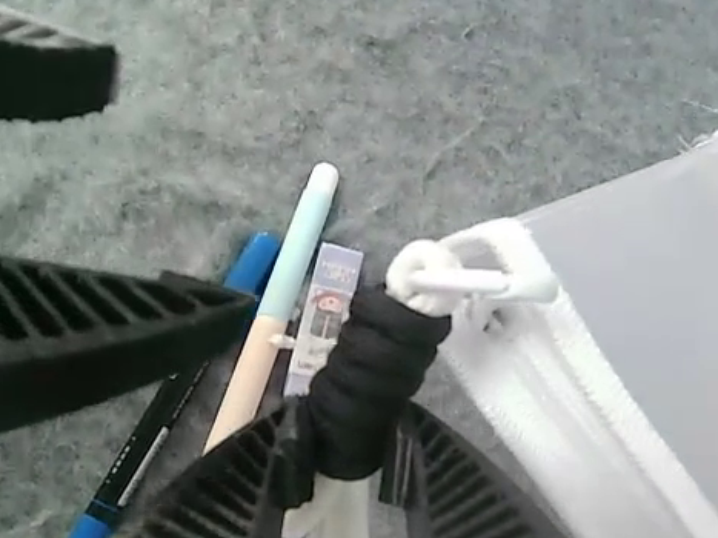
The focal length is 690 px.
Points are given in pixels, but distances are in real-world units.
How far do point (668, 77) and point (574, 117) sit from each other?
2.32 inches

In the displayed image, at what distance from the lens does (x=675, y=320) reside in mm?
286

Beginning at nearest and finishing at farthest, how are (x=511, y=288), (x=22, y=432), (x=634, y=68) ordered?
(x=511, y=288), (x=22, y=432), (x=634, y=68)

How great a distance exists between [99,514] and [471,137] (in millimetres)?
206

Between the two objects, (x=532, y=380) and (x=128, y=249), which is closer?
(x=532, y=380)

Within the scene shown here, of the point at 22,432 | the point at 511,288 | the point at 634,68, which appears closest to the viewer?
the point at 511,288

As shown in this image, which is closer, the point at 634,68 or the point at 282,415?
the point at 282,415

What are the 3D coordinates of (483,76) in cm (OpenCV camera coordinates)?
(5.7, -8.8, 32.2)

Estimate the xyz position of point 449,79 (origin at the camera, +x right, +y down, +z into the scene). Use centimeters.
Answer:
(4.1, -8.6, 31.8)

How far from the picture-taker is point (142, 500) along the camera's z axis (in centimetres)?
23.0

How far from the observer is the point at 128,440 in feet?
0.780

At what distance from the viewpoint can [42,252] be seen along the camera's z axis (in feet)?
0.869

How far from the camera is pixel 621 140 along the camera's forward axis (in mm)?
312

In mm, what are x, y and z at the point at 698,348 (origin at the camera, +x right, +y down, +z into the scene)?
(143, 33, 285)

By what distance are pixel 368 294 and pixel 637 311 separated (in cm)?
19.3

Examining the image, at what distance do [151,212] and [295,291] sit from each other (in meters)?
0.066

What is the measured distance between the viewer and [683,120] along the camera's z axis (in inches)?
12.72

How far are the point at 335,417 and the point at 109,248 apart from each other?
0.561 ft

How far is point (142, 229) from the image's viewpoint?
0.272m

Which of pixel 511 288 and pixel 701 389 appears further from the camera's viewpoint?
pixel 701 389

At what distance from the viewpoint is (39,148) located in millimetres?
284

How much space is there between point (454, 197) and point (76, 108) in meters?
0.176

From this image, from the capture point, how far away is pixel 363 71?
1.032ft
